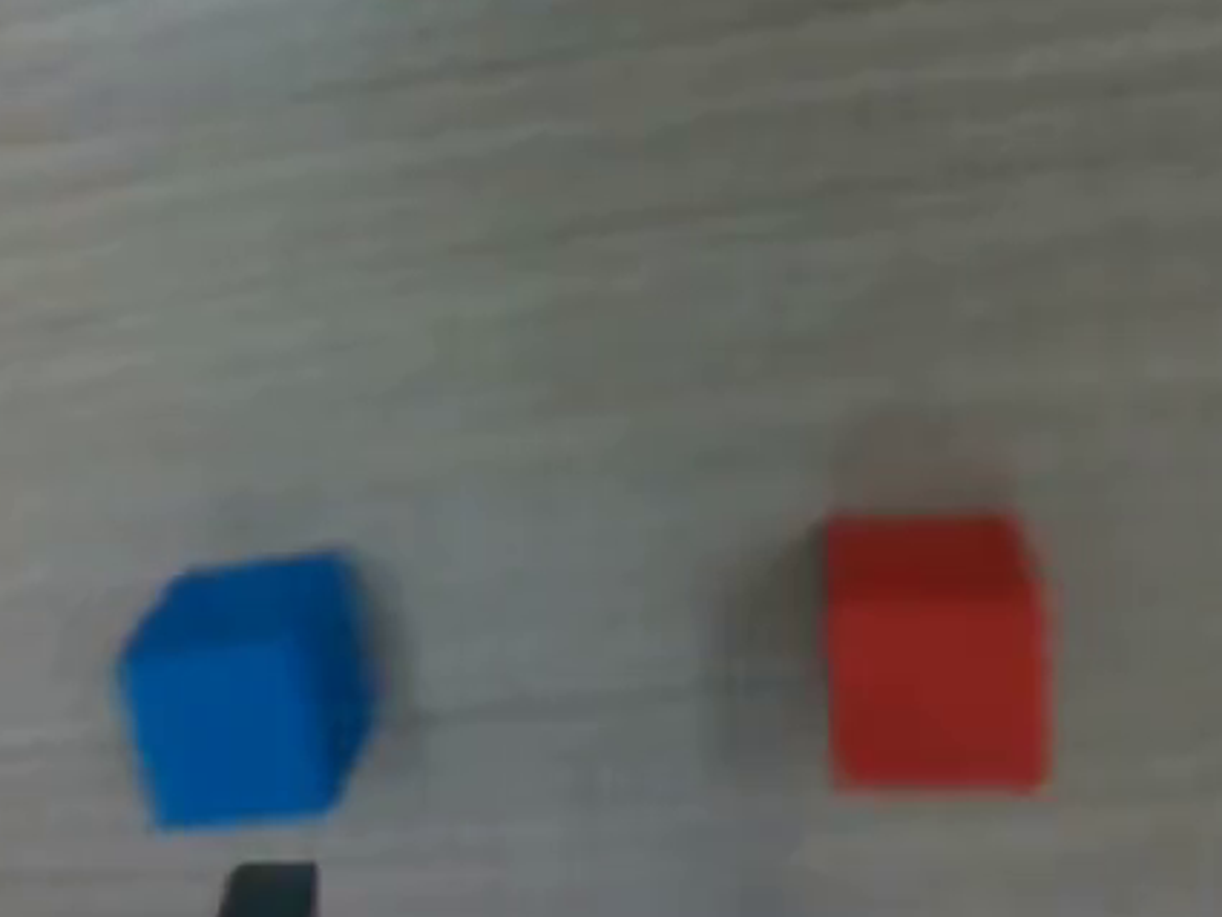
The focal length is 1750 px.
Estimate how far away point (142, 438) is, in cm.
24.9
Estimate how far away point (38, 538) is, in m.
0.26
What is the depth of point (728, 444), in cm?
23.5
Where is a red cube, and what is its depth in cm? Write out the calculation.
Location: (935, 622)
Edge pixels: (937, 518), (937, 789)
Size in pixels = 789 - 518 = 271 px
Real size ≈ 3.4 cm
Distance from the camera = focal length * real size / size in pixels = 1750 * 3.4 / 271 = 22.0 cm
